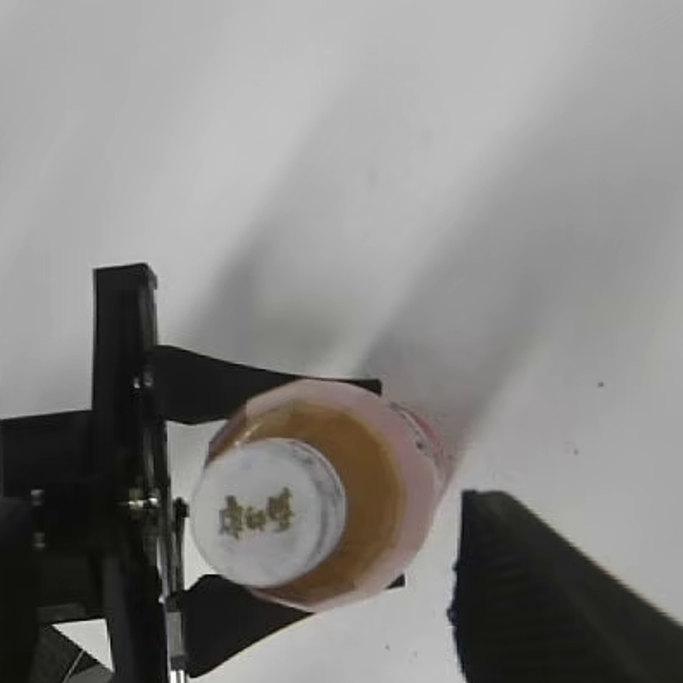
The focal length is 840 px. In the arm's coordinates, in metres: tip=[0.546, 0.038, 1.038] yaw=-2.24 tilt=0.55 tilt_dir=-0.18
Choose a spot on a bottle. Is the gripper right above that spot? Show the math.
Bottle: at (323, 483)
Spot straight below the gripper: (305, 526)
Error right in the picture ~ 0.002 m
Error up in the picture ~ 0.008 m
Picture right, in the arm's axes = (cos(yaw), sin(yaw)) = (cos(-2.24), sin(-2.24)) = (-0.620, -0.784)
Picture up, in the arm's axes = (-sin(yaw), cos(yaw)) = (0.784, -0.620)
Move = error right * picture right + error up * picture up = 0.002 * (-0.620, -0.784) + 0.008 * (0.784, -0.620) = (0.005, -0.007) m
New position = tip + move = (0.546, 0.038) + (0.005, -0.007) = (0.551, 0.031) m
Length of the move = sqrt(0.005**2 + (-0.007)**2) = 0.009 m
Lined up (within 0.02 m)? 0.009 < 0.02, so yes
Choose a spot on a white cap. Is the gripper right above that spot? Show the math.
White cap: at (269, 509)
Spot straight below the gripper: (305, 526)
Error right in the picture ~ -0.007 m
Error up in the picture ~ 0.003 m
Picture right, in the arm's axes = (cos(yaw), sin(yaw)) = (cos(-2.24), sin(-2.24)) = (-0.620, -0.784)
Picture up, in the arm's axes = (-sin(yaw), cos(yaw)) = (0.784, -0.620)
Move = error right * picture right + error up * picture up = -0.007 * (-0.620, -0.784) + 0.003 * (0.784, -0.620) = (0.007, 0.004) m
New position = tip + move = (0.546, 0.038) + (0.007, 0.004) = (0.553, 0.042) m
Length of the move = sqrt(0.007**2 + 0.004**2) = 0.008 m
Lined up (within 0.02 m)? 0.008 < 0.02, so yes
